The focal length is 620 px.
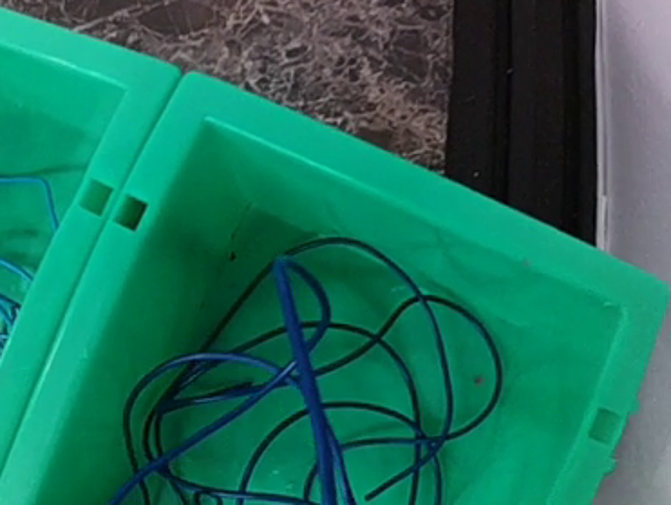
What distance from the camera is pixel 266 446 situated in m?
0.19

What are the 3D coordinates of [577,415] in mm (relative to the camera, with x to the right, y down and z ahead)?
(53, 35, 125)

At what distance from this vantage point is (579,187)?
10.08 inches

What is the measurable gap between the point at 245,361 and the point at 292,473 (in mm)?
42

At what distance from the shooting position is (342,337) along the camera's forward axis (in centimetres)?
19.9

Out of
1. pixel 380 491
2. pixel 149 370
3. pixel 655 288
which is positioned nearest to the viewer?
pixel 655 288

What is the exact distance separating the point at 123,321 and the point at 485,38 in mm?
182

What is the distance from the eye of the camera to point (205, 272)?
0.18 m

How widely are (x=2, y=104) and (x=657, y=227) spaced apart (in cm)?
25.0

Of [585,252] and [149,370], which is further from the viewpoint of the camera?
[149,370]

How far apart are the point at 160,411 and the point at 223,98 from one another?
10.6 cm

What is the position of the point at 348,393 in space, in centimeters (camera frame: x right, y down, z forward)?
(0.4, 4.5, 19.6)

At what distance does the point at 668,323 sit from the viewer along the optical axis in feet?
0.61

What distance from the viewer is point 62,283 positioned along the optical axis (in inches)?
5.00

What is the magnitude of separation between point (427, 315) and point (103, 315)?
0.353 feet

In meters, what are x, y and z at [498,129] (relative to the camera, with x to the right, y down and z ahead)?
(0.065, -0.049, 0.239)

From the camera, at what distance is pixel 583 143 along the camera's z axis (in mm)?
259

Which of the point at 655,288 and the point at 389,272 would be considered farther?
the point at 389,272

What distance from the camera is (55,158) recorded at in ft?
0.69

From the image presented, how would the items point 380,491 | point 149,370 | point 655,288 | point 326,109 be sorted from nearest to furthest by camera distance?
point 655,288 < point 149,370 < point 380,491 < point 326,109

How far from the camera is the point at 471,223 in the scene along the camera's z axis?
127 millimetres

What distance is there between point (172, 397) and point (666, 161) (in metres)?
0.19
